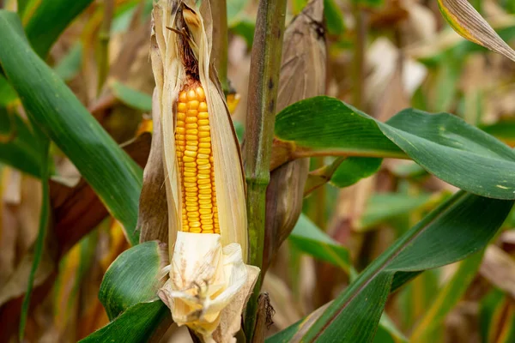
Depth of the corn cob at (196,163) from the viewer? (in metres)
0.950
